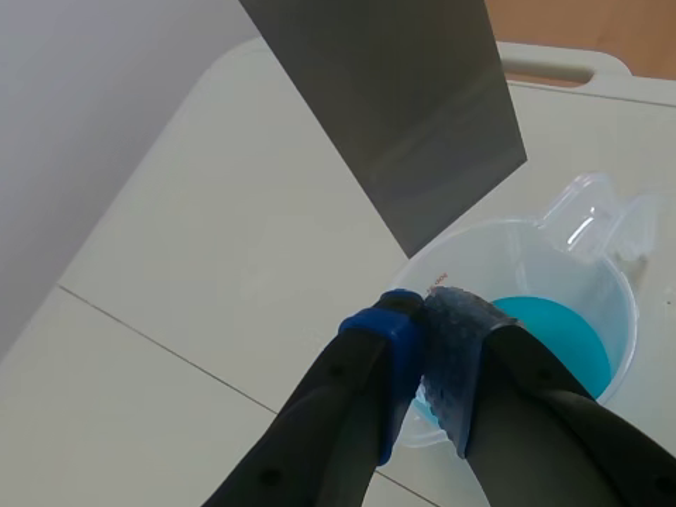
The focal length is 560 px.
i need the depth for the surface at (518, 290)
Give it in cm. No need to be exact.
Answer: 26 cm
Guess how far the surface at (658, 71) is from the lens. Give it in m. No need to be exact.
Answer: 0.59 m
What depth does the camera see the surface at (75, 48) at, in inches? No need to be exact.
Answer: 23 in
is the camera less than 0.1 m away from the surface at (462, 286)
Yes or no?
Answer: no
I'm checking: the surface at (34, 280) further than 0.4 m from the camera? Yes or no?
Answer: yes
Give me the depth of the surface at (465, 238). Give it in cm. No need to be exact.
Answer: 24 cm
